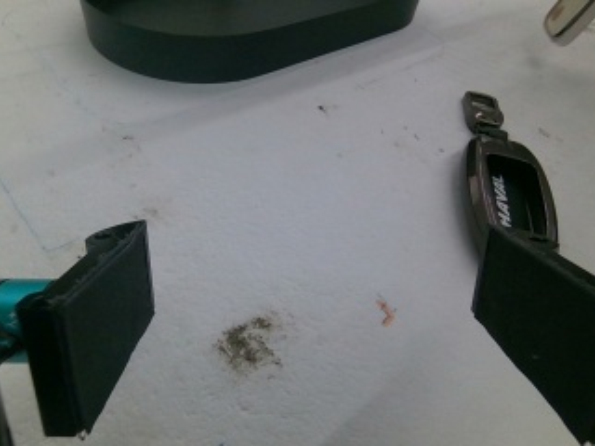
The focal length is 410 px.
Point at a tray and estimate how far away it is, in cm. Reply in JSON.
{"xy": [251, 36], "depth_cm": 24.2}
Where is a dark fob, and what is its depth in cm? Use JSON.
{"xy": [508, 190], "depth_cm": 20.2}
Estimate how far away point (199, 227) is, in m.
0.177
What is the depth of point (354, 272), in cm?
17.2
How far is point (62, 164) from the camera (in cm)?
19.3
